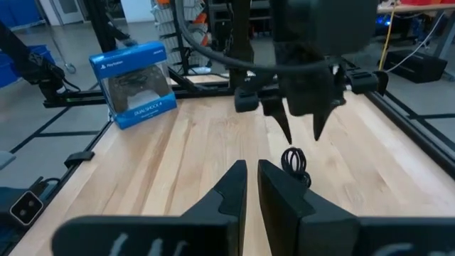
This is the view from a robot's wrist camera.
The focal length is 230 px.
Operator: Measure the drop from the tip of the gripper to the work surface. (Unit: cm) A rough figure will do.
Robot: approx. 24 cm
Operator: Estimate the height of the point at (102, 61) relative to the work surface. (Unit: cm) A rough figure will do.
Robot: approx. 18 cm
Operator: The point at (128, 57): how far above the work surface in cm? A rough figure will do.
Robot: approx. 17 cm
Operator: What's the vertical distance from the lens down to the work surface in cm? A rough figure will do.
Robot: approx. 32 cm
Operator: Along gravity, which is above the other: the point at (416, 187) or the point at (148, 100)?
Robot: the point at (148, 100)
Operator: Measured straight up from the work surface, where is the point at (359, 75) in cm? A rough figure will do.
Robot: approx. 20 cm
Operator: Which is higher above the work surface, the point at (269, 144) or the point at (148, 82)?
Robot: the point at (148, 82)
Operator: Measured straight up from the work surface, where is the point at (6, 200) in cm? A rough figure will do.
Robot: approx. 5 cm
